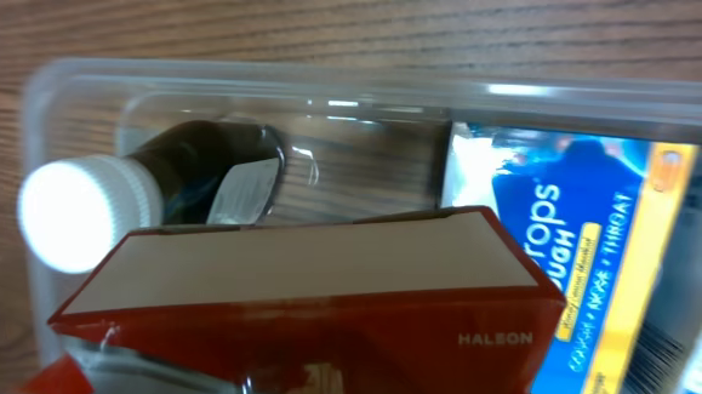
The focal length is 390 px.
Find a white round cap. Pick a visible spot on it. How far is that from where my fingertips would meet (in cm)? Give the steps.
Where the fingertips would meet: pixel (309, 361), depth ~ 9.5 cm
White round cap: pixel (89, 198), depth ~ 9.6 cm
Forward = object depth - fingertip depth = 9.6 - 9.5 = 0.1 cm
Right of the fingertips ~ -5.4 cm
Down from the fingertips ~ -3.9 cm
Total distance = sqrt(forward**2 + right**2 + down**2) = sqrt(0.1**2 + (-5.4)**2 + (-3.9)**2) = 6.7 cm
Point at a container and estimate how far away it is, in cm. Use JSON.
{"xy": [360, 120], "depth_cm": 19.0}
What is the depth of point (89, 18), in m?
0.213
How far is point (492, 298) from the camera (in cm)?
5.4
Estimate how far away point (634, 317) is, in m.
0.146
